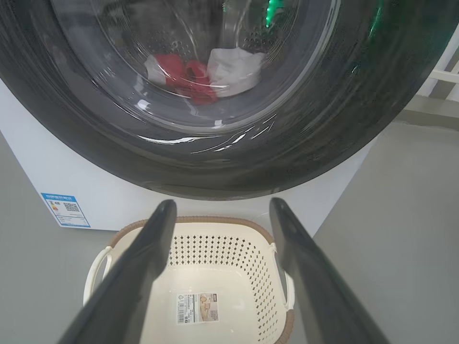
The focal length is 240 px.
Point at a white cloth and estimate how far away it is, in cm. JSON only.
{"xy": [234, 65], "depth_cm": 37.0}
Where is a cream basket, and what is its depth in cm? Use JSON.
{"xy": [221, 262], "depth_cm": 49.3}
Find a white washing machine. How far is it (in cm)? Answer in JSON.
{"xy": [123, 143], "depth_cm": 32.3}
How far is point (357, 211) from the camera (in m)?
0.648
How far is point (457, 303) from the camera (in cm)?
47.2
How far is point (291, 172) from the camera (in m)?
0.332
